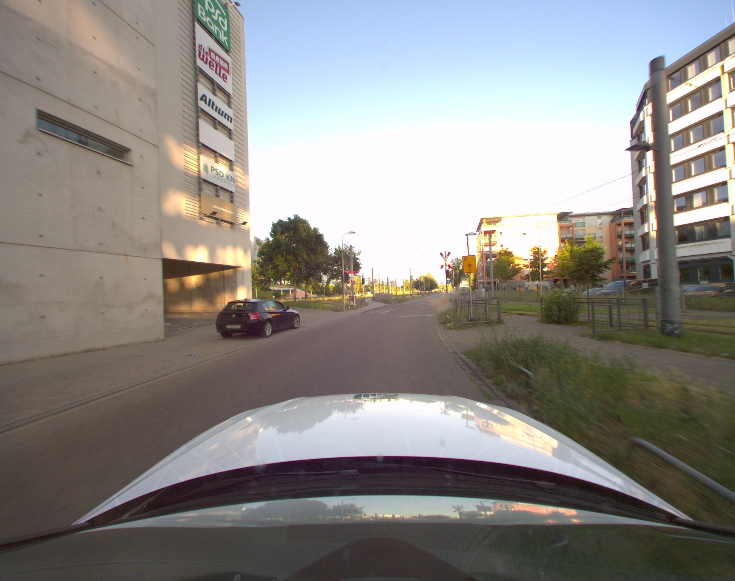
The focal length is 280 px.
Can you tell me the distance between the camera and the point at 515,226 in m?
60.4

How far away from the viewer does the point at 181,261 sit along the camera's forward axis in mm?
17025

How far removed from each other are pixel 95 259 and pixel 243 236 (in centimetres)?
1473

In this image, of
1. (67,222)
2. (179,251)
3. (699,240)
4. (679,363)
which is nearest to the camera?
(679,363)

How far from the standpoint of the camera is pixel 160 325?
9691 mm

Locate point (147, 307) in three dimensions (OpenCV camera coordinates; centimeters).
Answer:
(-759, 64, 929)

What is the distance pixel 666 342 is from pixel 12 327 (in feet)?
49.1

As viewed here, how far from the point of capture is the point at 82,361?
693cm

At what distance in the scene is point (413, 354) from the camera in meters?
6.86

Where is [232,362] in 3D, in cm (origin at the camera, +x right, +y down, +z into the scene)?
(-341, 176, 669)

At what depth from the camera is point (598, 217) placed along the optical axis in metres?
62.0

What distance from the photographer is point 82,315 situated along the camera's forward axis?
302 inches

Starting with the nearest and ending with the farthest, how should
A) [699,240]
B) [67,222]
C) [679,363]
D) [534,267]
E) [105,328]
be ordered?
1. [679,363]
2. [67,222]
3. [105,328]
4. [699,240]
5. [534,267]

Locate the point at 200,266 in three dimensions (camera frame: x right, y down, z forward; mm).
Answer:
(-13476, -1708, 21568)

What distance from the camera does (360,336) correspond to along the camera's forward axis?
10.1 meters

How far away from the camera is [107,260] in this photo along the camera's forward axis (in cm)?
826

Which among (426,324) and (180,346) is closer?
(180,346)

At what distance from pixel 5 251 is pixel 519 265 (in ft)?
200

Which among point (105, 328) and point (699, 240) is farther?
point (699, 240)

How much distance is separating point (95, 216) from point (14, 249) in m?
1.93

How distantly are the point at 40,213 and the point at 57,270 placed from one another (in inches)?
56.6

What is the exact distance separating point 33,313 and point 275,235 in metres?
26.8

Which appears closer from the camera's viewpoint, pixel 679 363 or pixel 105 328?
pixel 679 363
